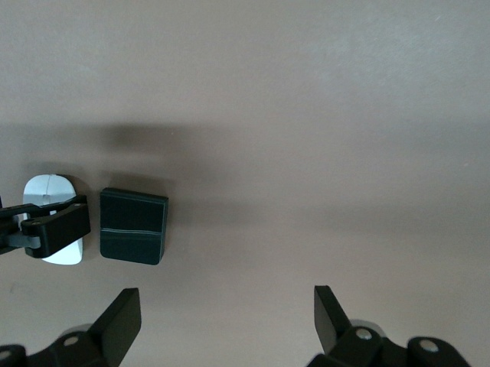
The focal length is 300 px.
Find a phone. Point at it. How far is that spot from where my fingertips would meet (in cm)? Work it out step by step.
Where the fingertips would meet: pixel (227, 292), depth ~ 16.4 cm
Phone: pixel (134, 225), depth ~ 32.8 cm
Ahead = object depth - fingertip depth = 32.8 - 16.4 = 16.4 cm
Right of the fingertips ~ -11.4 cm
Down from the fingertips ~ -1.5 cm
Total distance = sqrt(ahead**2 + right**2 + down**2) = sqrt(16.4**2 + (-11.4)**2 + (-1.5)**2) = 20.0 cm
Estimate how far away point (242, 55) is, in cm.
28.8
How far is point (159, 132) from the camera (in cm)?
31.4
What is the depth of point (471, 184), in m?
0.32
